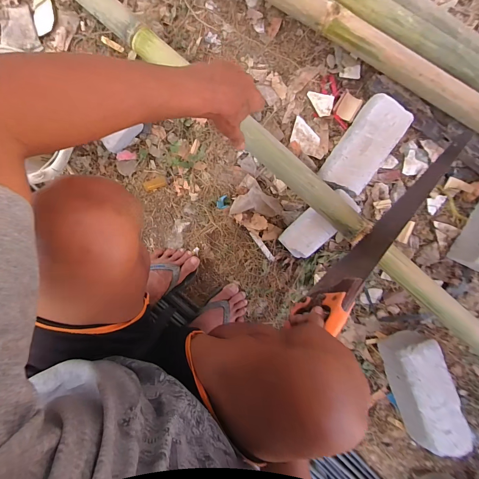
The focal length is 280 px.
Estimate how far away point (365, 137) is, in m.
0.614
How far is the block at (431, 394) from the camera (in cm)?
67.8
